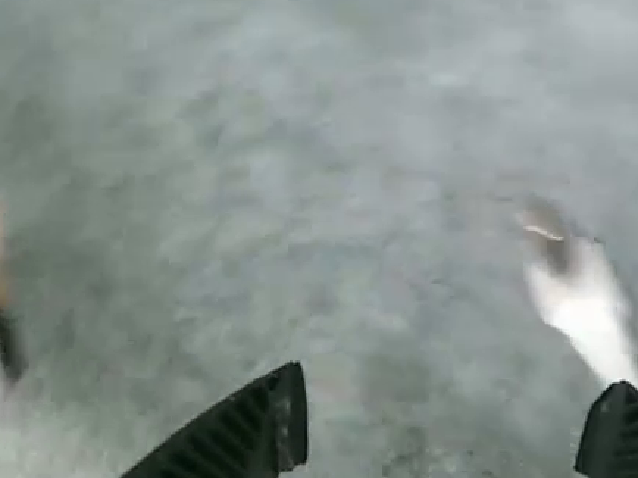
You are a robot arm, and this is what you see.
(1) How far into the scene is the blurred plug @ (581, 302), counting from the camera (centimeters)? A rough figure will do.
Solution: 15 centimeters, roughly.
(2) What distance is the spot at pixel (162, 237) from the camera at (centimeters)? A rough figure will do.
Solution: Maybe 16 centimeters.
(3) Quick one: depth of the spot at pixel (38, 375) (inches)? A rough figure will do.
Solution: The camera is 7 inches from the spot at pixel (38, 375).
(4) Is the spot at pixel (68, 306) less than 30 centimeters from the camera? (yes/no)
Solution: Yes.
